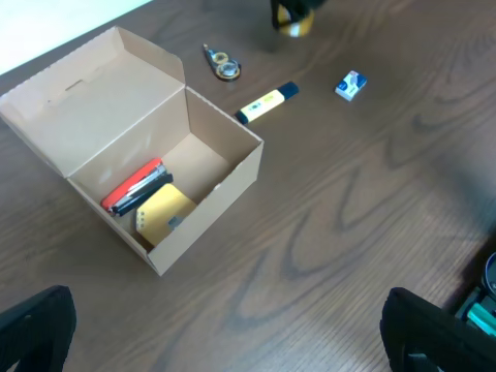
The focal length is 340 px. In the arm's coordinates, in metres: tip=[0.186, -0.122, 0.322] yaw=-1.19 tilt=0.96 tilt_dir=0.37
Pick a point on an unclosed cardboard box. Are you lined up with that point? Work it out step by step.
Unclosed cardboard box: pixel (106, 113)
Where the gripper would land, going straight down: (219, 354)
Offset right in the image: about -0.151 m
Offset up in the image: about 0.273 m
Image right, in the arm's axes = (cos(yaw), sin(yaw)) = (cos(-1.19), sin(-1.19)) = (0.372, -0.928)
Image up, in the arm's axes = (-sin(yaw), cos(yaw)) = (0.928, 0.372)
Move = offset right * image right + offset up * image up = -0.151 * (0.372, -0.928) + 0.273 * (0.928, 0.372) = (0.197, 0.242) m
New position = tip + move = (0.186, -0.122) + (0.197, 0.242) = (0.383, 0.120) m
Length of the move = sqrt(0.197^2 + 0.242^2) = 0.312 m
Lined up (within 0.02 m)? 0.312 >= 0.02, so no
